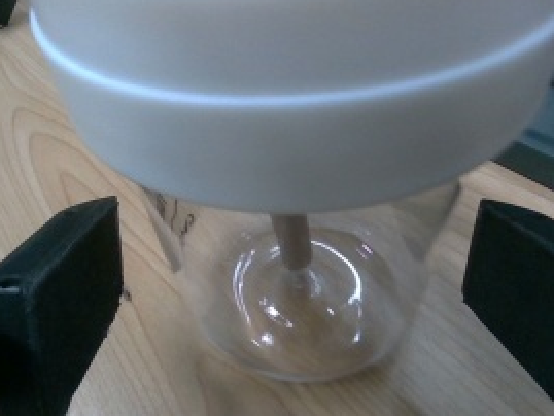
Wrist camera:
**Estimate depth: the point at (495,353). [m]**
0.131

**distance the point at (495,353) and the point at (237,264)
[m]**
0.081

**Looking at this photo, what's the depth of the point at (48,134), in m?**
0.212

**distance from camera to the point at (489,209), in m?**
0.090

**How far does the camera sit from the point at (246,322), in m?**
0.138

**Tell me the distance from the viewpoint to the point at (31,328). [m]**
0.061

**0.1 meters: is the point at (237,264) farther than that from the camera? Reply YES or NO.**
YES.

**Under 0.4 meters from the camera, the point at (130,289)? Reply YES or NO.**
YES.

